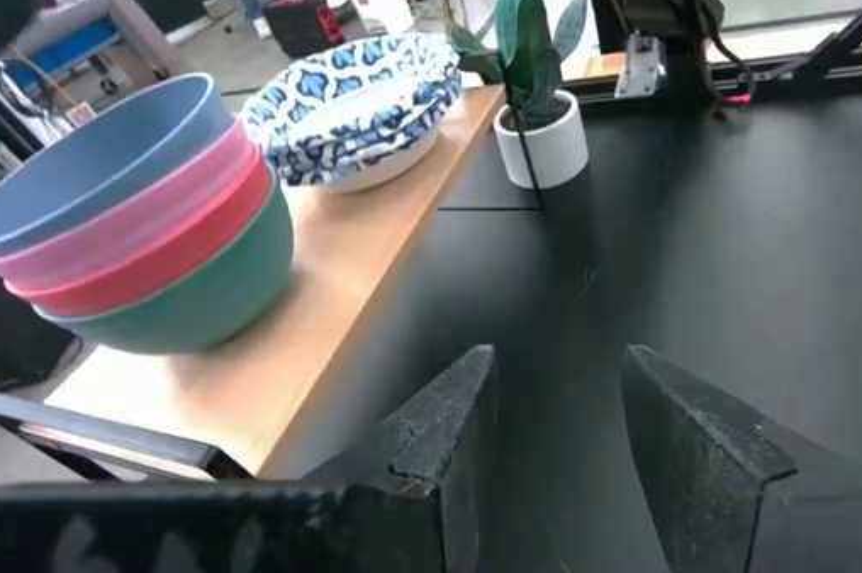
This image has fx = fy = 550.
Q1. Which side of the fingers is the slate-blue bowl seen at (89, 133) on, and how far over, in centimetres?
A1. I'd say 28.1cm left.

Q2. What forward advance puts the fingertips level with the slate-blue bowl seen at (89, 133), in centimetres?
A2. About 26.1cm, forward only.

